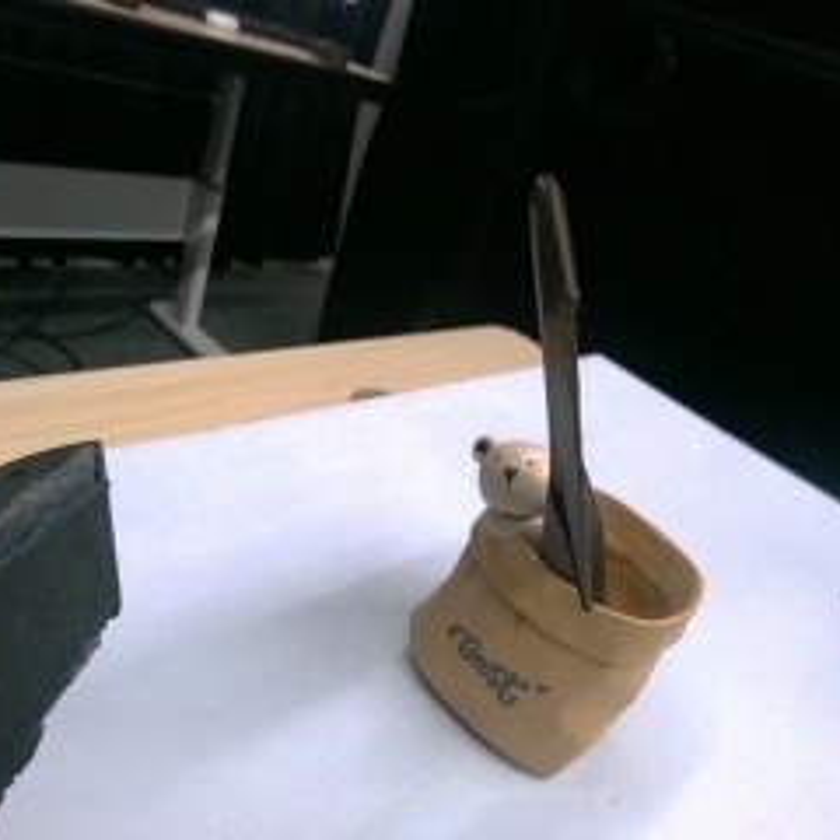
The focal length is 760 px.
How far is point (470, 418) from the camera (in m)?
0.49
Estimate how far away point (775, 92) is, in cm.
128.7
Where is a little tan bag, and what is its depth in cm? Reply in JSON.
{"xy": [537, 666], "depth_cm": 24.4}
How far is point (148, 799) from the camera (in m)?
0.22
